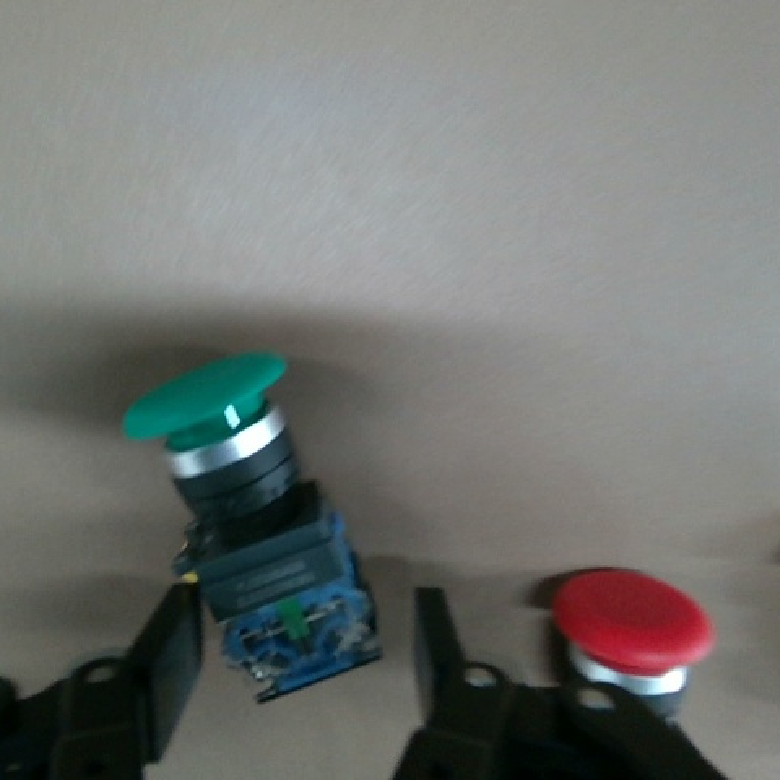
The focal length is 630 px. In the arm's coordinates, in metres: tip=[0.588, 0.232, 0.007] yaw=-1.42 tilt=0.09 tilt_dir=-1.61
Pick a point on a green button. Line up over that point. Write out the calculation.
Green button: at (228, 488)
Spot straight below the gripper: (311, 621)
Gap right in the image ~ -0.019 m
Gap up in the image ~ 0.040 m
Image right, in the arm's axes = (cos(yaw), sin(yaw)) = (cos(-1.42), sin(-1.42)) = (0.150, -0.989)
Image up, in the arm's axes = (-sin(yaw), cos(yaw)) = (0.989, 0.150)
Move = gap right * image right + gap up * image up = -0.019 * (0.150, -0.989) + 0.040 * (0.989, 0.150) = (0.037, 0.025) m
Goal = tip + move = (0.588, 0.232) + (0.037, 0.025) = (0.625, 0.257) m
Distance to move = sqrt(0.037**2 + 0.025**2) = 0.045 m
Lined up already (within 0.02 m)? 0.045 >= 0.02, so no
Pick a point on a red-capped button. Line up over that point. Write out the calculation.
Red-capped button: at (631, 628)
Spot straight below the gripper: (311, 621)
Gap right in the image ~ 0.084 m
Gap up in the image ~ -0.003 m
Image right, in the arm's axes = (cos(yaw), sin(yaw)) = (cos(-1.42), sin(-1.42)) = (0.150, -0.989)
Image up, in the arm's axes = (-sin(yaw), cos(yaw)) = (0.989, 0.150)
Move = gap right * image right + gap up * image up = 0.084 * (0.150, -0.989) + (-0.003) * (0.989, 0.150) = (0.010, -0.084) m
Goal = tip + move = (0.588, 0.232) + (0.010, -0.084) = (0.598, 0.148) m
Distance to move = sqrt(0.010**2 + (-0.084)**2) = 0.085 m
Lined up already (within 0.02 m)? 0.085 >= 0.02, so no
